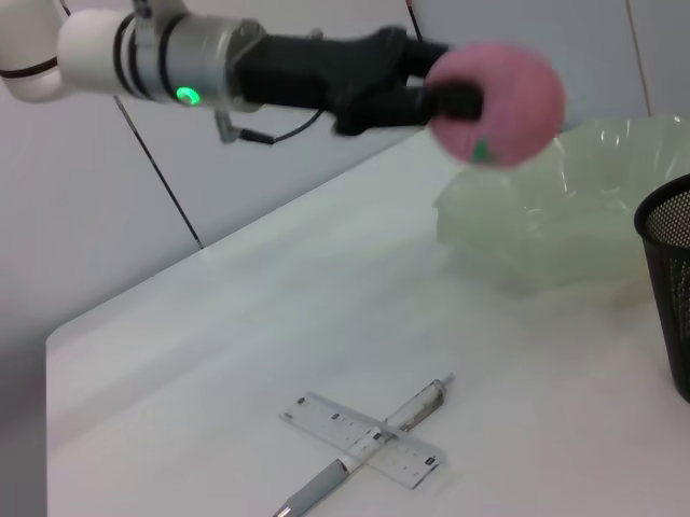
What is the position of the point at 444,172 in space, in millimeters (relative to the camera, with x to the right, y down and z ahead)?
(109, -103, 767)

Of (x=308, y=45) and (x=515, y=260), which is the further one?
(x=515, y=260)

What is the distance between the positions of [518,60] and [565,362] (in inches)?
7.31

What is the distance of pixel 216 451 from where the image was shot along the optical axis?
18.32 inches

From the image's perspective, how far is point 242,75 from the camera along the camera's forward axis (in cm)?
39.5

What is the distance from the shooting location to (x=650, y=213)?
0.34m

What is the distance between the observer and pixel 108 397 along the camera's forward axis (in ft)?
1.96

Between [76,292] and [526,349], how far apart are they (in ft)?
1.96

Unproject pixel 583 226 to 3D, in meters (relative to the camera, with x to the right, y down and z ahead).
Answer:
(0.191, -0.028, 0.541)

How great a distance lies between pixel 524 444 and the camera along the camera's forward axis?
1.195 feet

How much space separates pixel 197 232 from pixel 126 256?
94 mm

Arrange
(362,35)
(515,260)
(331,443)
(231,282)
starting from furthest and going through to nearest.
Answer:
(362,35), (231,282), (515,260), (331,443)

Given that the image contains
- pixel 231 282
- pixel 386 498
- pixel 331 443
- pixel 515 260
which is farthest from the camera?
pixel 231 282

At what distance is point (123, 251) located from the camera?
826 mm

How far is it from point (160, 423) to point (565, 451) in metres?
0.32

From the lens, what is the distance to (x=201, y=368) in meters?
0.58

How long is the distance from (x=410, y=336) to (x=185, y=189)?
0.45 m

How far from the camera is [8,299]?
0.79 m

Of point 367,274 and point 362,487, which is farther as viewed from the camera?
point 367,274

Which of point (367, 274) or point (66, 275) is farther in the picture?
point (66, 275)

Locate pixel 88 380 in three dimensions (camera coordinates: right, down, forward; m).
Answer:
(-0.257, 0.118, 0.644)

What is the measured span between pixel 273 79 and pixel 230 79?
2.7cm

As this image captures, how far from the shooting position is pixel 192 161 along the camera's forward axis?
835 mm
